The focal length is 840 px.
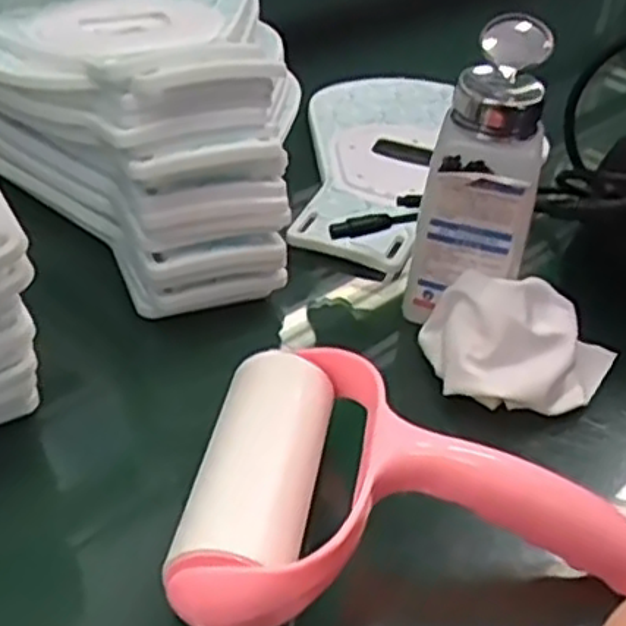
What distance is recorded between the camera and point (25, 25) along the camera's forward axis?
0.45m

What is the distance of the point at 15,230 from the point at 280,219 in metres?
0.14

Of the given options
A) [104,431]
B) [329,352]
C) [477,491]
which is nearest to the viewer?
[477,491]

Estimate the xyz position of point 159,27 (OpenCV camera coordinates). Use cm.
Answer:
(-8.6, -15.9, 46.8)

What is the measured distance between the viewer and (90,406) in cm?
55.4

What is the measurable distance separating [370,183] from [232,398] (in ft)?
0.77

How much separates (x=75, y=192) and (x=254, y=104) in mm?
138

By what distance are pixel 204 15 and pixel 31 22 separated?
0.09 m

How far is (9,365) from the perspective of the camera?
1.102ft

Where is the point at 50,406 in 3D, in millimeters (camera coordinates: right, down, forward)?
(-169, 60, 554)

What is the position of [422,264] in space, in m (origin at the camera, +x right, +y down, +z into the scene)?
(0.054, -0.024, 0.409)

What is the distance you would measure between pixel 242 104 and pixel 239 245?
0.07 m

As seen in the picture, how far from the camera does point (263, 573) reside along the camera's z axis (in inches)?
10.69

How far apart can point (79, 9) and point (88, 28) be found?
0.02 m

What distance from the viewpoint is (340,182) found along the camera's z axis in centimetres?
52.7

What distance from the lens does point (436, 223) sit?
1.292 ft

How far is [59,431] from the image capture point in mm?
559

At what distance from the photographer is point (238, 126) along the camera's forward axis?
37.1cm

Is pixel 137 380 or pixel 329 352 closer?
pixel 329 352

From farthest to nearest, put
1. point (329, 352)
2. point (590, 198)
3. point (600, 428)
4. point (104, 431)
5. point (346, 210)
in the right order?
point (104, 431)
point (346, 210)
point (590, 198)
point (600, 428)
point (329, 352)

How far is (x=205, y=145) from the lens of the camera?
1.203 ft

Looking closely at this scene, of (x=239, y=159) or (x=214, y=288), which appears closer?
(x=239, y=159)

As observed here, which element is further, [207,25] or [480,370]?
[207,25]
